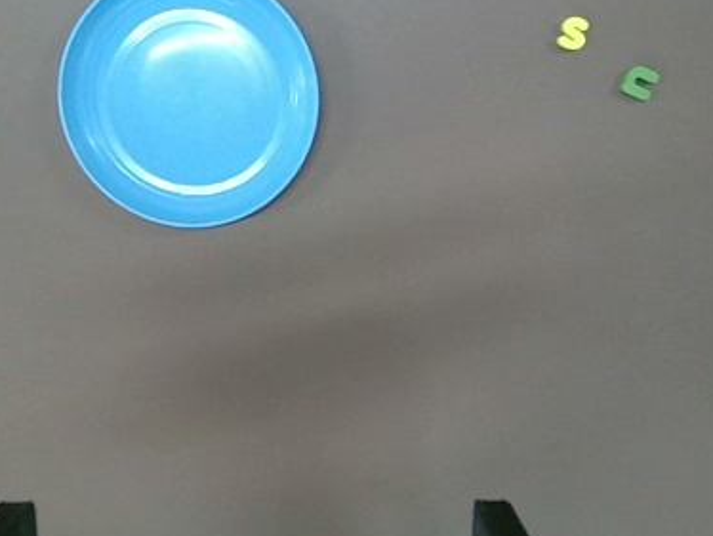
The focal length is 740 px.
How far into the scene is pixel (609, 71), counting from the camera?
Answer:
0.588 meters
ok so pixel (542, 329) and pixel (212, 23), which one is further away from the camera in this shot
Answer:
Pixel (542, 329)
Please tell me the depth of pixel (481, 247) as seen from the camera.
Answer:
0.619 meters
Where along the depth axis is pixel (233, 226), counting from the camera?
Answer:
0.598 meters
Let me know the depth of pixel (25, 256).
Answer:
0.593 meters
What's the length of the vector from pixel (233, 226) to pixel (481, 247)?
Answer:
0.205 meters
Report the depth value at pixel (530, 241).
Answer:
0.621 meters
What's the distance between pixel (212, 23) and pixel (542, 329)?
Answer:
0.369 meters
